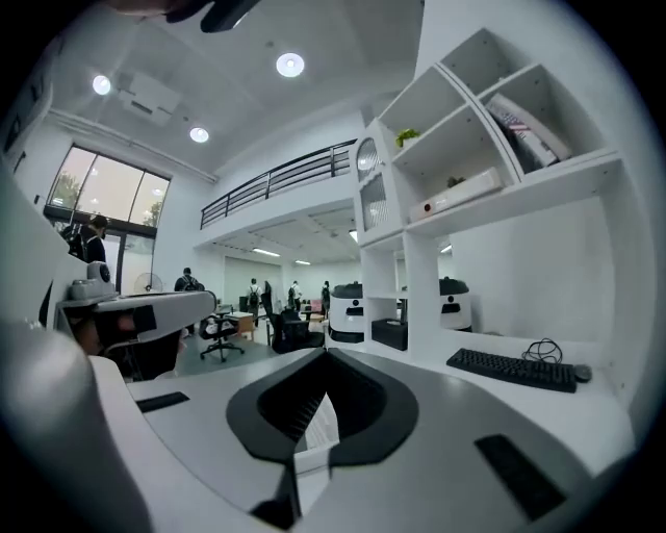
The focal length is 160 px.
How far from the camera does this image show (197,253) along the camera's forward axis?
3.802m

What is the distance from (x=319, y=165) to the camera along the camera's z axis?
9.051ft

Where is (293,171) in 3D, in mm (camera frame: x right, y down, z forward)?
(-768, -2164, 2960)

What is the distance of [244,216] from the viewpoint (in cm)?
306.0

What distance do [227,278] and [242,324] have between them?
7.991 ft

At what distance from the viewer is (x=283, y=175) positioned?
9.998ft

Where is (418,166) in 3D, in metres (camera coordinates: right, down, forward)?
(0.401, -0.481, 0.572)

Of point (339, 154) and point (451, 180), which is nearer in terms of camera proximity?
point (451, 180)

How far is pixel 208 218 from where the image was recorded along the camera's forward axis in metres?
3.760

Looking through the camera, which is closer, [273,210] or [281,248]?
[273,210]

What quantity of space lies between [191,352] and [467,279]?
12.660 feet

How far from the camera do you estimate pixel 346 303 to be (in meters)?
1.321

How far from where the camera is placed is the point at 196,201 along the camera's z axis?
357.7 centimetres

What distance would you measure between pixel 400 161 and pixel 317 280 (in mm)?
4971

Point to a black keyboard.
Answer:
[509,370]

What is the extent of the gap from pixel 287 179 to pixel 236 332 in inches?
121.27

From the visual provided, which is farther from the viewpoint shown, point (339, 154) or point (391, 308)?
point (339, 154)

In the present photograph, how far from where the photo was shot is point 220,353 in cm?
207.2
